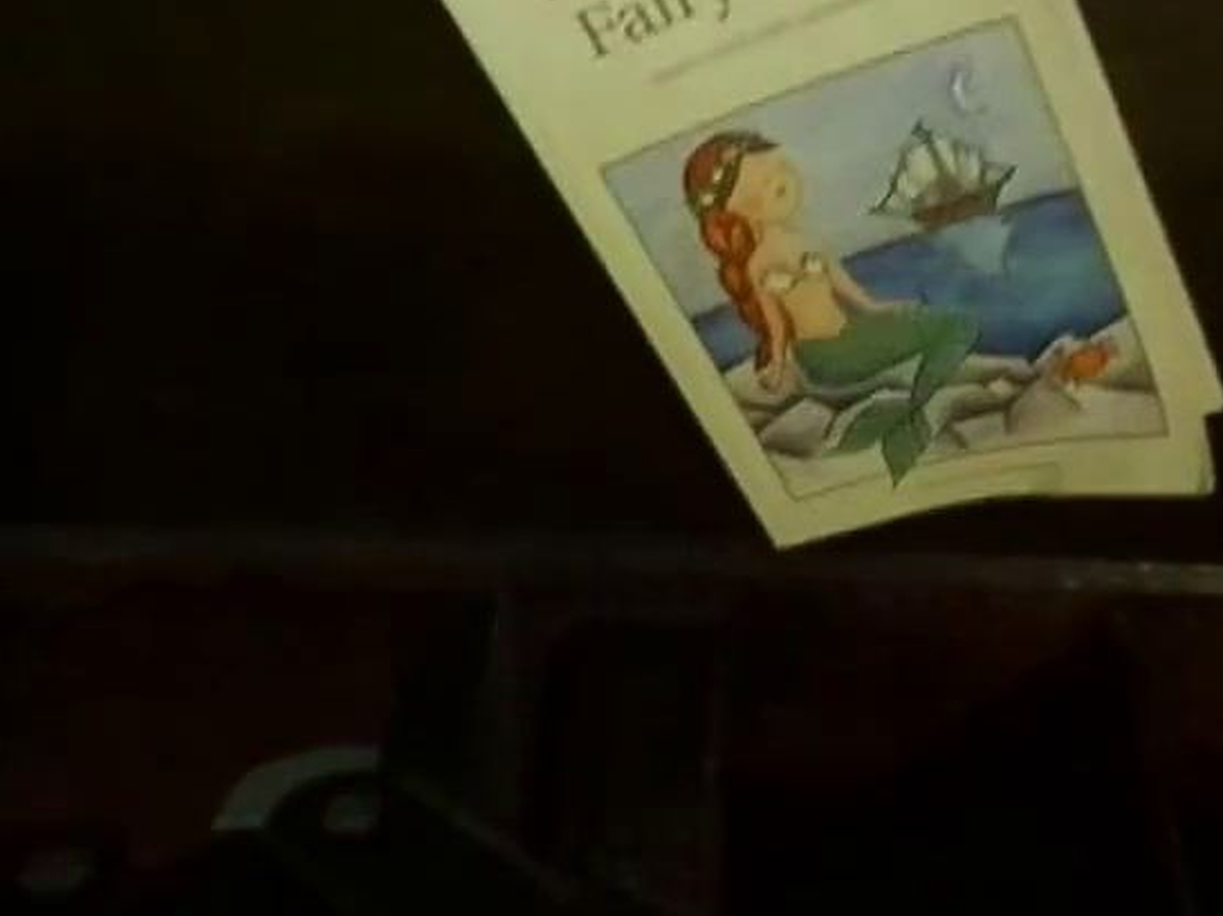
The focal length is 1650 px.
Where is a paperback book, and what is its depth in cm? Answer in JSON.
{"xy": [824, 120], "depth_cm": 37.9}
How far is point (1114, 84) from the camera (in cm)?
39.2
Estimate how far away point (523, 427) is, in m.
0.46
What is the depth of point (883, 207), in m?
0.39
